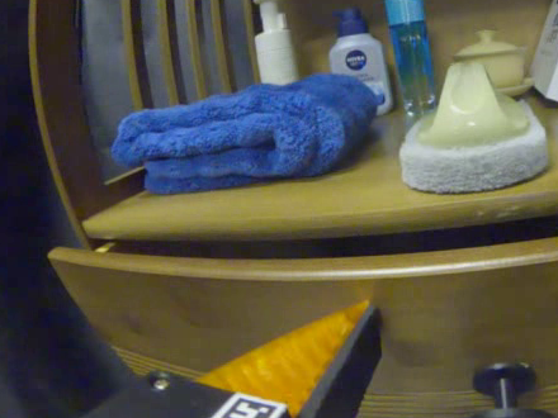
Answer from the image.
Which lies at the greater depth: the folded blue towel at (246, 133) or the surface at (249, 335)?
folded blue towel at (246, 133)

the surface at (283, 188) further than 20 inches from cam
(yes/no)
no

camera to the surface at (435, 318) distance pls
Report lengths in inches. Just the number.
5.4

How far into the scene is the surface at (353, 175), counting from the camera? Report lengths in inches. Just the number.
9.3

What is the depth value of the surface at (327, 227)? Report lengths in inches. Just the number.
7.3

The surface at (466, 207) is how far from the camera? Report lengths in inches. Just the number.
6.2

How far does the surface at (283, 188) sit from the folded blue towel at (246, 133)? Report lengths in inches. Just the number.
1.7

